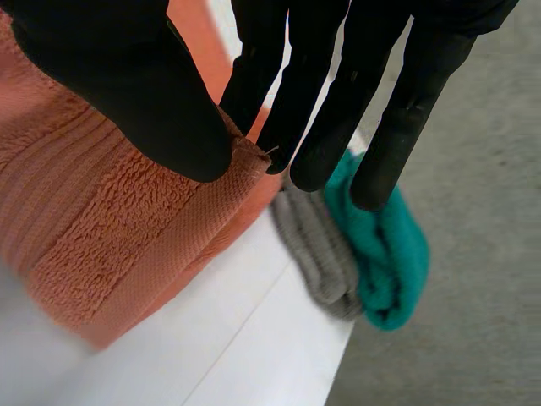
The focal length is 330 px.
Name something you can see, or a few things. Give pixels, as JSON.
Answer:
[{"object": "orange towel", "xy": [102, 220]}]

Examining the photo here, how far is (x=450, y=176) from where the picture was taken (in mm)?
654

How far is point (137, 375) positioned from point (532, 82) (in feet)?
2.245

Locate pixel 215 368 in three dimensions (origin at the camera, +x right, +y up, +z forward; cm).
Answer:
(-4.0, -12.7, 25.0)

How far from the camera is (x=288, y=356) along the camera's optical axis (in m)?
0.311

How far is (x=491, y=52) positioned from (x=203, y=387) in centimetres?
64.5

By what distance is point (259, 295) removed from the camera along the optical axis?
1.017ft

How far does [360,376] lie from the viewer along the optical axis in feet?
3.287

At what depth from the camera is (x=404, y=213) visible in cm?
30.5

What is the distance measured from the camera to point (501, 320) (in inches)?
28.53

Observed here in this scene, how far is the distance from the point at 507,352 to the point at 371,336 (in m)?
0.310

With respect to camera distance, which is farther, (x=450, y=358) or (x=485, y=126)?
(x=450, y=358)

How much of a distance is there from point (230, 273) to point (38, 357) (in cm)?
14.8

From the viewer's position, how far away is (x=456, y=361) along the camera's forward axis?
0.820m

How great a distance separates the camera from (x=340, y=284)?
34.2 centimetres

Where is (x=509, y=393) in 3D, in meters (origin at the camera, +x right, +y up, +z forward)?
(0.577, -0.462, 0.789)

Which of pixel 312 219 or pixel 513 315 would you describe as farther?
pixel 513 315

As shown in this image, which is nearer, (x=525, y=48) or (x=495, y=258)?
(x=525, y=48)
